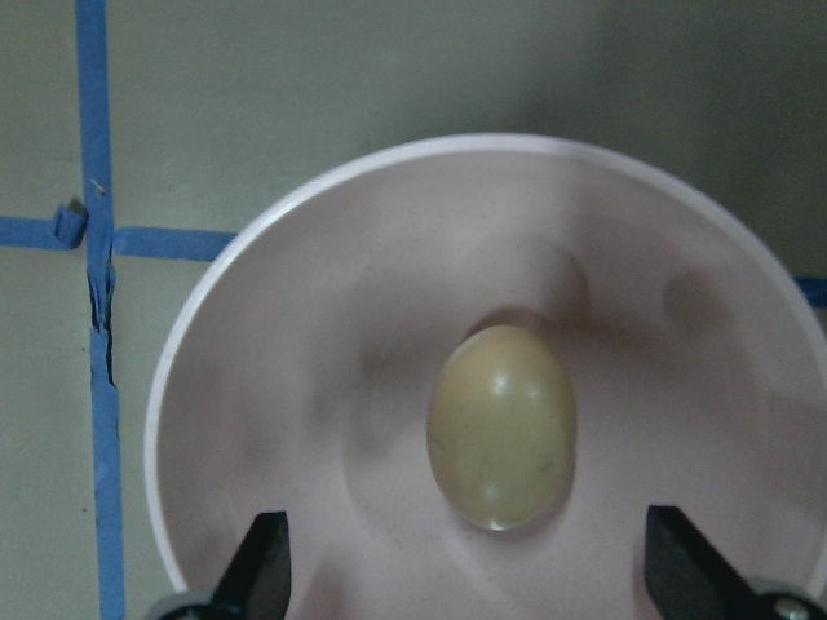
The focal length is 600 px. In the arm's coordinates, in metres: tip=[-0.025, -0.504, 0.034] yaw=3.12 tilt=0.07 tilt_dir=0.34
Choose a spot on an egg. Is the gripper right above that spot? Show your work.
Egg: pixel (504, 410)
Going straight down, the gripper lands at: (463, 515)
Gap right in the picture: about 0.011 m
Gap up in the picture: about 0.031 m
Picture right, in the arm's axes = (cos(yaw), sin(yaw)) = (cos(3.12), sin(3.12)) = (-1.000, 0.022)
Picture up, in the arm's axes = (-sin(yaw), cos(yaw)) = (-0.022, -1.000)
Move = gap right * picture right + gap up * picture up = 0.011 * (-1.000, 0.022) + 0.031 * (-0.022, -1.000) = (-0.012, -0.031) m
Target = tip + move = (-0.025, -0.504) + (-0.012, -0.031) = (-0.037, -0.535) m
Length of the move = sqrt((-0.012)^2 + (-0.031)^2) = 0.033 m
Lined up (within 0.02 m)? 0.033 >= 0.02, so no
